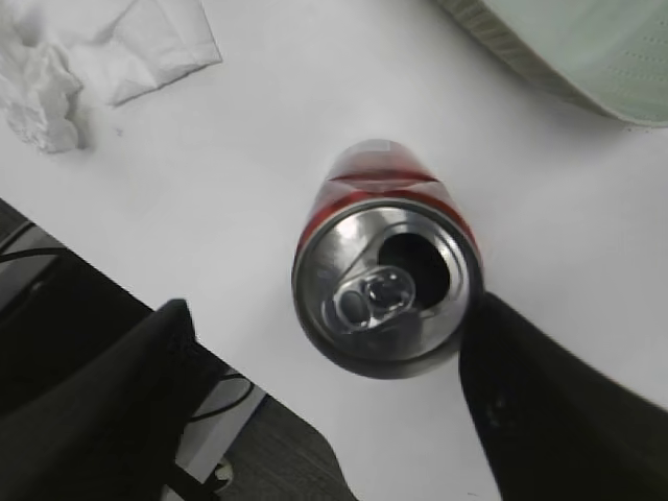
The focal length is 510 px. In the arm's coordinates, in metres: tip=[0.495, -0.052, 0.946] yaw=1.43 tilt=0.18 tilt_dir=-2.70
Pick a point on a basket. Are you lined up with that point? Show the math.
Basket: pixel (586, 42)
Going straight down, the gripper lands at: (336, 308)
Error right in the picture ≈ 0.109 m
Error up in the picture ≈ 0.077 m
Picture right, in the arm's axes = (cos(yaw), sin(yaw)) = (cos(1.43), sin(1.43)) = (0.140, 0.990)
Picture up, in the arm's axes = (-sin(yaw), cos(yaw)) = (-0.990, 0.140)
Move = error right * picture right + error up * picture up = 0.109 * (0.140, 0.990) + 0.077 * (-0.990, 0.140) = (-0.061, 0.119) m
New position = tip + move = (0.495, -0.052) + (-0.061, 0.119) = (0.434, 0.067) m
Distance to move = sqrt((-0.061)^2 + 0.119^2) = 0.134 m
Lined up (within 0.02 m)? 0.134 >= 0.02, so no
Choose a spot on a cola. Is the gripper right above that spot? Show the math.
Cola: pixel (386, 281)
Going straight down, the gripper lands at: (336, 308)
Error right in the picture ≈ 0.013 m
Error up in the picture ≈ 0.009 m
Picture right, in the arm's axes = (cos(yaw), sin(yaw)) = (cos(1.43), sin(1.43)) = (0.140, 0.990)
Picture up, in the arm's axes = (-sin(yaw), cos(yaw)) = (-0.990, 0.140)
Move = error right * picture right + error up * picture up = 0.013 * (0.140, 0.990) + 0.009 * (-0.990, 0.140) = (-0.007, 0.014) m
New position = tip + move = (0.495, -0.052) + (-0.007, 0.014) = (0.488, -0.038) m
Distance to move = sqrt((-0.007)^2 + 0.014^2) = 0.016 m
Lined up (within 0.02 m)? 0.016 < 0.02, so yes
